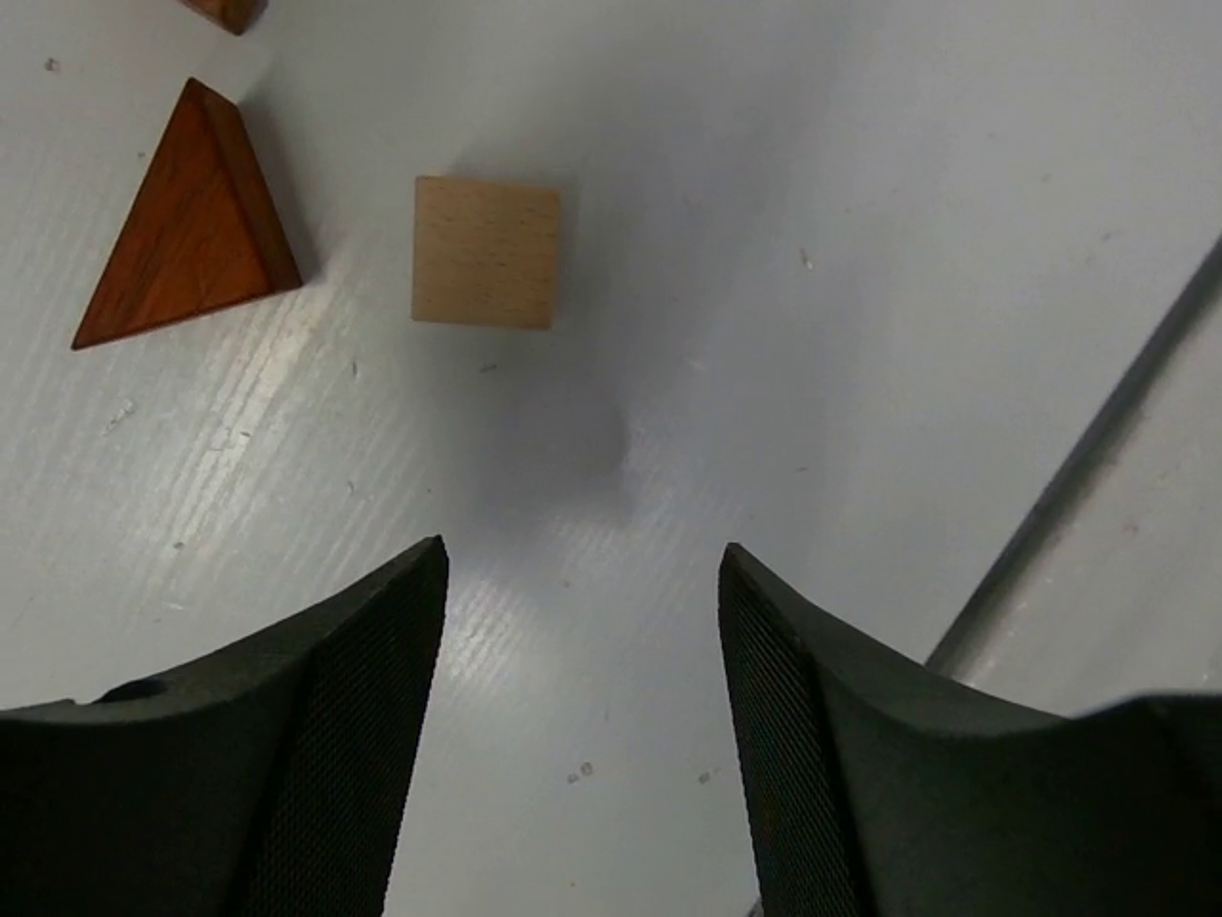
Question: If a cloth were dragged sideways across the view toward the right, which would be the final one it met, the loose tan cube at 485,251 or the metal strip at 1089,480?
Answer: The metal strip.

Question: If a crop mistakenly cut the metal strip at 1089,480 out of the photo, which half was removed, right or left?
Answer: Right.

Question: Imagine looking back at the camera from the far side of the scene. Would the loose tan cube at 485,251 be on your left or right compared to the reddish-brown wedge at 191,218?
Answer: Left.

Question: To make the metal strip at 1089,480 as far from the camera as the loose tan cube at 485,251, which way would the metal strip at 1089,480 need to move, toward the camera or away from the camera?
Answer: Toward the camera.

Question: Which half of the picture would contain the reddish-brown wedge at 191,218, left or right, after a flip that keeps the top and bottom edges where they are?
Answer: Right.

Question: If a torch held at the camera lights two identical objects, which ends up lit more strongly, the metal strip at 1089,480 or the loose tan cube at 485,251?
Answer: The loose tan cube.

